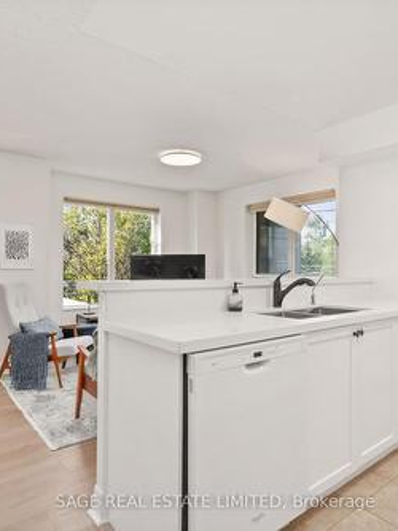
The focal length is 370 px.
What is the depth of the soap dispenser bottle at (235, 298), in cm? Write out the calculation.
Opposite edges: (234, 281), (234, 312)
Actual size ≈ 16.9 cm
Size in pixels = 312 - 281 = 31 px
Distance from the camera = focal length * actual size / size in pixels = 370 * 16.9 / 31 = 201.7 cm
